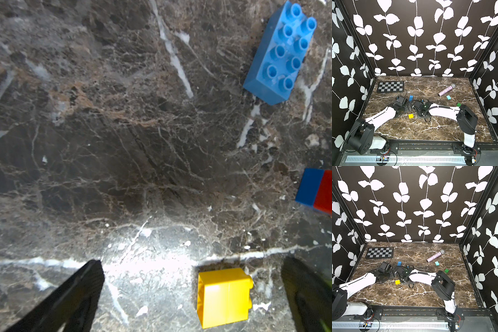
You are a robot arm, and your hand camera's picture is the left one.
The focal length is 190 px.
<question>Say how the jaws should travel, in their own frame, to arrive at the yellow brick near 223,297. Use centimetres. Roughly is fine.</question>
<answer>Right by 3 cm, down by 6 cm and forward by 2 cm</answer>
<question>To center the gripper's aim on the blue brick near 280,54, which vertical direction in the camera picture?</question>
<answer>Up</answer>
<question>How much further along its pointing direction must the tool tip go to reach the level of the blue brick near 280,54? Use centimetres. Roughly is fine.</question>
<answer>10 cm</answer>
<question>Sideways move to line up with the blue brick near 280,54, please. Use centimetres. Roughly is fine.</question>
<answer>Right by 7 cm</answer>
